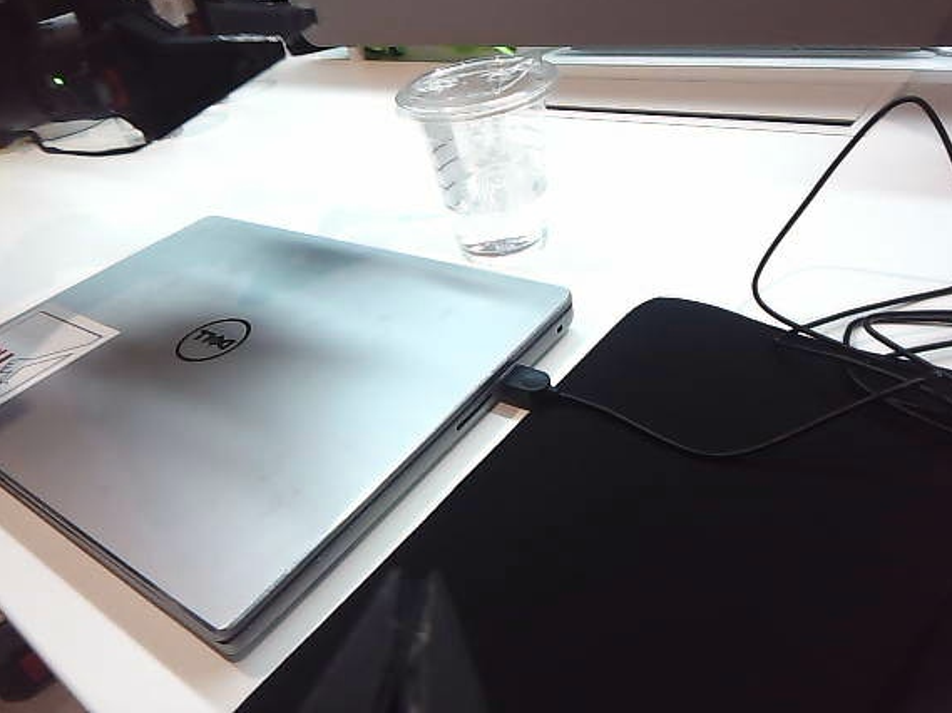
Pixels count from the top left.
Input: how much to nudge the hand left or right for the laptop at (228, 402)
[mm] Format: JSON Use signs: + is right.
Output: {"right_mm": -118}
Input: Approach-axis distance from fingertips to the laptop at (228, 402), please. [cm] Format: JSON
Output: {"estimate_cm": 22}
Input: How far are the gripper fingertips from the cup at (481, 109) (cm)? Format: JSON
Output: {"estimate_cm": 35}
